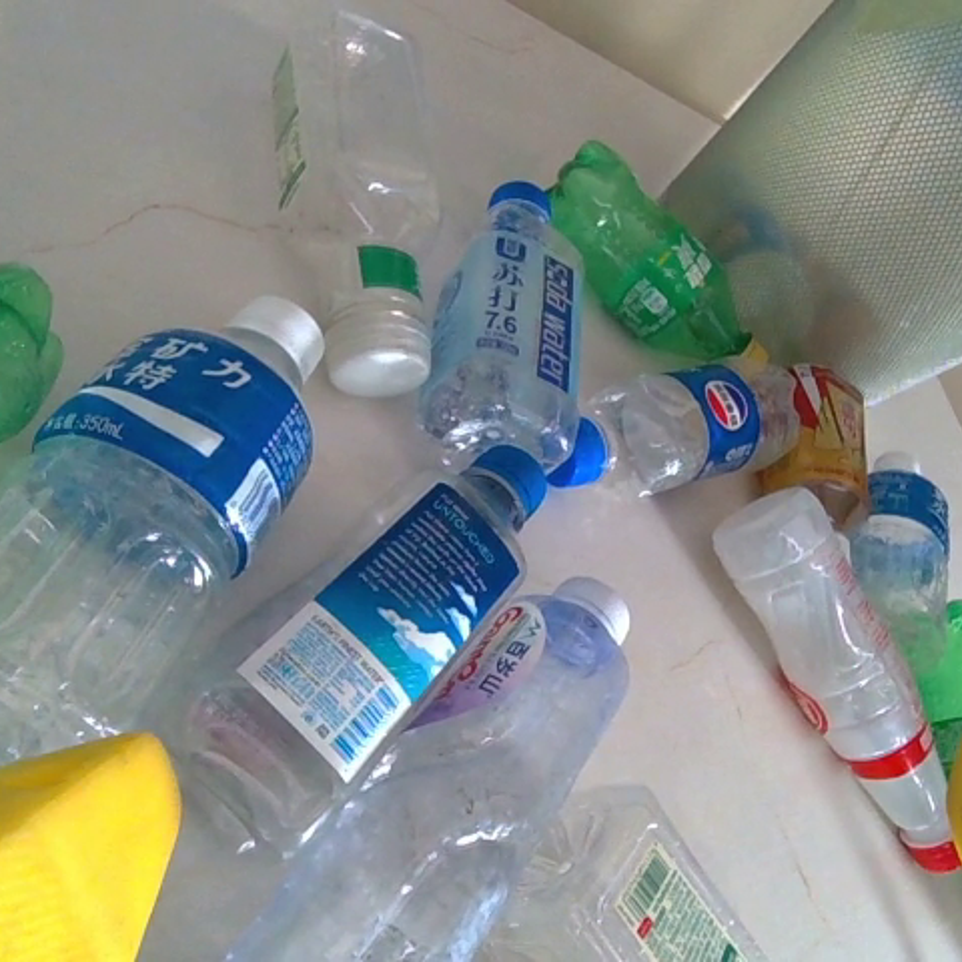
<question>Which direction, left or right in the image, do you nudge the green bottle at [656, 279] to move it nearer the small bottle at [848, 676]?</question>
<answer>right</answer>
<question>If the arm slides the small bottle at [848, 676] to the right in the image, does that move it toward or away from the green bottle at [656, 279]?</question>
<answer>away from</answer>
